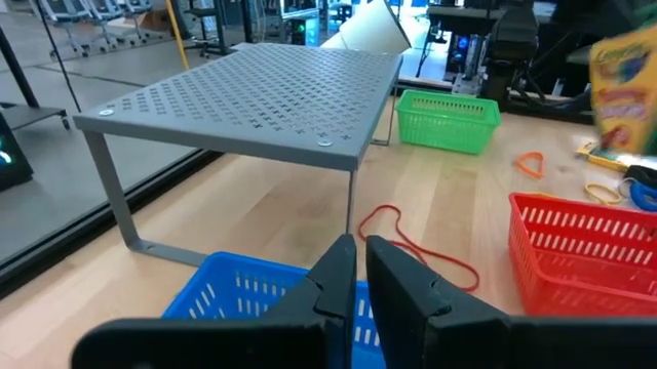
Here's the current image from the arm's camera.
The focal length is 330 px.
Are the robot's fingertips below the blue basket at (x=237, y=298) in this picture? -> No
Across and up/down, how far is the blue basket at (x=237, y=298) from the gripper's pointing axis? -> Left: 7.9 centimeters; down: 10.4 centimeters
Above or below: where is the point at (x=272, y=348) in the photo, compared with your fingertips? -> Below
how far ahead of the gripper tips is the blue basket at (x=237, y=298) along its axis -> 10.4 centimeters
